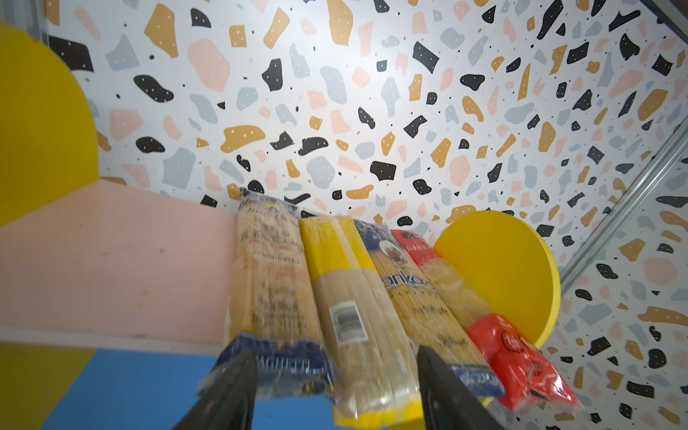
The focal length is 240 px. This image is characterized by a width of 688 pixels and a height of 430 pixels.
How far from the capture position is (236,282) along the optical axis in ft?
0.62

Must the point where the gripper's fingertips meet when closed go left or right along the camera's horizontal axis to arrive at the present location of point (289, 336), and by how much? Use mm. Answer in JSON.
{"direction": "left", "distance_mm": 32}

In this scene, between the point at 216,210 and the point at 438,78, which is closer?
the point at 216,210

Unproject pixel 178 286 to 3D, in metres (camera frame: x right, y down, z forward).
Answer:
(-0.136, 0.048, 0.204)

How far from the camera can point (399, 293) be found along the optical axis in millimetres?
261

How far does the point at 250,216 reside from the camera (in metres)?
0.28

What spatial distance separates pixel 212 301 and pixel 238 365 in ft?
0.47

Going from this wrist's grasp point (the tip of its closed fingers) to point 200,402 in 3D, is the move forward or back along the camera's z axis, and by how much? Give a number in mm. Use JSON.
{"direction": "back", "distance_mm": 28}

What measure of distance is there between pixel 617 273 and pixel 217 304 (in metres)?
0.93

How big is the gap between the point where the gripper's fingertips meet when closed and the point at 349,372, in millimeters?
81

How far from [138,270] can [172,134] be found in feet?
0.89

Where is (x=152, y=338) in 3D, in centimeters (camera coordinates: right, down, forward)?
(-12.6, 7.1, 16.3)

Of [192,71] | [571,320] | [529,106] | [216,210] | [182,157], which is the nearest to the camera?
[216,210]

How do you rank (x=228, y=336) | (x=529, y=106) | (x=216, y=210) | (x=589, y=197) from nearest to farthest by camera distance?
(x=228, y=336) < (x=216, y=210) < (x=529, y=106) < (x=589, y=197)

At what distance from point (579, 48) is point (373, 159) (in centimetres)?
43.4

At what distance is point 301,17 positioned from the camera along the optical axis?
0.36 meters

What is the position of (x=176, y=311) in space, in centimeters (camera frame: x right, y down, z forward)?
(-12.5, 6.1, 18.6)

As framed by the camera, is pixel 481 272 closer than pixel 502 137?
Yes

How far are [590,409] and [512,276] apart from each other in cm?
67.2

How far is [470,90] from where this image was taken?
0.45 metres

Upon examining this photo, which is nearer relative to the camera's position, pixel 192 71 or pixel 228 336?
pixel 228 336

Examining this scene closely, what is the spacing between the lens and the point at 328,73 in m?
0.40

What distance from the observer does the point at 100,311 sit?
0.542 feet

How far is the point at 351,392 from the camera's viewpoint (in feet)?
0.51

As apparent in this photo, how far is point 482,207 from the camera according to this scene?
0.57 m

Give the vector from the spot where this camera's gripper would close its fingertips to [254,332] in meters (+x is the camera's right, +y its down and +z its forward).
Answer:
(-0.053, 0.012, 0.059)

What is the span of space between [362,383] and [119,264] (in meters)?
0.21
